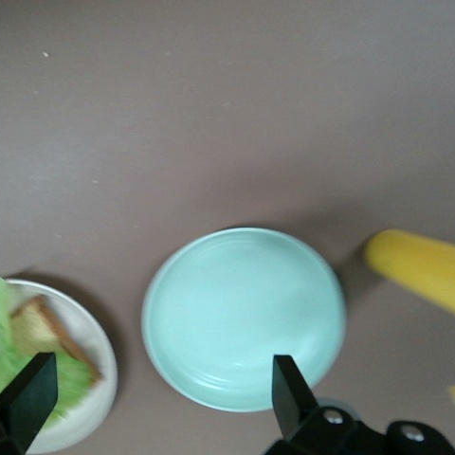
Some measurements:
To grasp the mint-green plate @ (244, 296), the jaws have to slide right.
